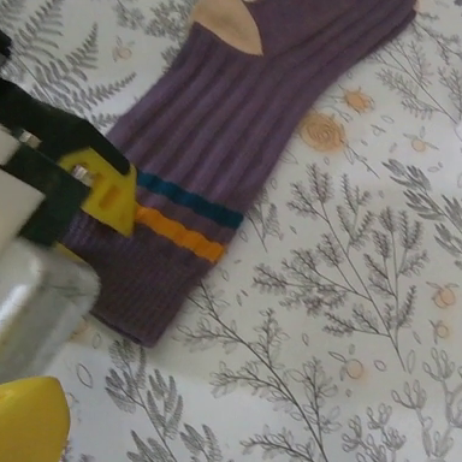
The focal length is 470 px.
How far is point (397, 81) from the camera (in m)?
0.321
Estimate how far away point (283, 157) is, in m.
0.272
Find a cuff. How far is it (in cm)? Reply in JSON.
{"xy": [135, 279], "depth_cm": 21.3}
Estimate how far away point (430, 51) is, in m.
0.341
